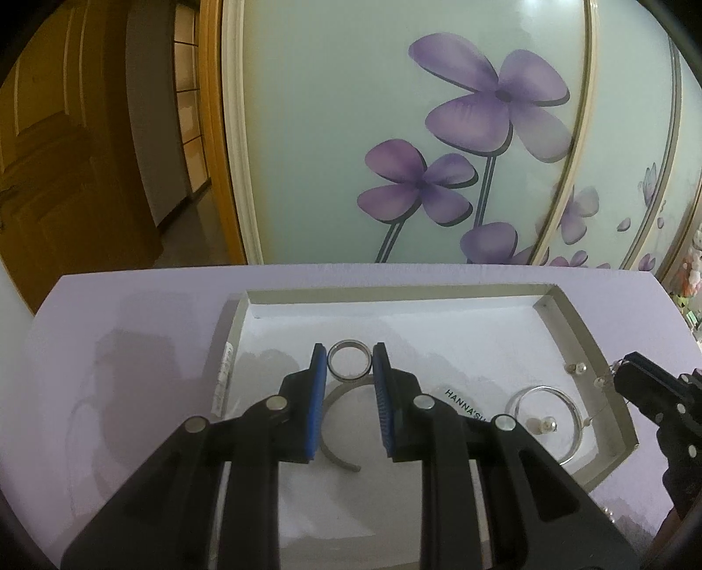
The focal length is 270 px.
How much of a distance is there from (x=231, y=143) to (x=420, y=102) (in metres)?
0.376

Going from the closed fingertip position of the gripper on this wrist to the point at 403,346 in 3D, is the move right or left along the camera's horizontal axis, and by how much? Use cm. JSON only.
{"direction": "right", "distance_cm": 4.0}

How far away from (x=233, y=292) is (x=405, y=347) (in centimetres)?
15.8

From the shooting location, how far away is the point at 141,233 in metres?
1.246

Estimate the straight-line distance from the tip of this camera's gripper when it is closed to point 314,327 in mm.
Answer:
75

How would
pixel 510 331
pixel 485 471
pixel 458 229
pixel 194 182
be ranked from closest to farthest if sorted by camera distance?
1. pixel 485 471
2. pixel 510 331
3. pixel 458 229
4. pixel 194 182

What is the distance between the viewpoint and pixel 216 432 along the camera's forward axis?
67 mm

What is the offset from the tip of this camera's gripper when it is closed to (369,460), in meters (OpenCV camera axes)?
(0.012, 0.066, 0.001)

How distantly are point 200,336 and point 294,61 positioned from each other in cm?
47.3

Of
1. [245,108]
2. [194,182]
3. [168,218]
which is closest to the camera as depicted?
[245,108]

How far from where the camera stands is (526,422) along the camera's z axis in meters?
0.143

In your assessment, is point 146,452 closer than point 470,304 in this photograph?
Yes

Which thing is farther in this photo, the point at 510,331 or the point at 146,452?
the point at 510,331

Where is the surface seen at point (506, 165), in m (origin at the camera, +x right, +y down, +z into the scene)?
(0.366, -0.283, 0.507)

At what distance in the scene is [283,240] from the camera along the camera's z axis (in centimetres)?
61.9

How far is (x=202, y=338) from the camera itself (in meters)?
0.190

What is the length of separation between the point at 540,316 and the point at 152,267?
186.2 centimetres

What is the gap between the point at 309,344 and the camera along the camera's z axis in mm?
189

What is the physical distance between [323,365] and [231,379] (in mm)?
84

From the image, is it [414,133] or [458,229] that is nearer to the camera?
[414,133]

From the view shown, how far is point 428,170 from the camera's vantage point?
523 millimetres

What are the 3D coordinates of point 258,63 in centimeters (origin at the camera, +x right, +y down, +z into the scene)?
(-16.6, -40.6, 34.3)

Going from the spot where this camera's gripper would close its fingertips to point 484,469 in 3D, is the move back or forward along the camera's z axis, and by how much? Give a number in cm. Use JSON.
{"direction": "back", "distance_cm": 7.3}

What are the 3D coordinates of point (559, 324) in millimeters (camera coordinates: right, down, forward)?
(206, 38, 204)

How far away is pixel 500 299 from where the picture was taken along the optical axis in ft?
0.729

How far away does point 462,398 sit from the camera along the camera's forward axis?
0.162 meters

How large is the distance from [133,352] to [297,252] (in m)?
0.500
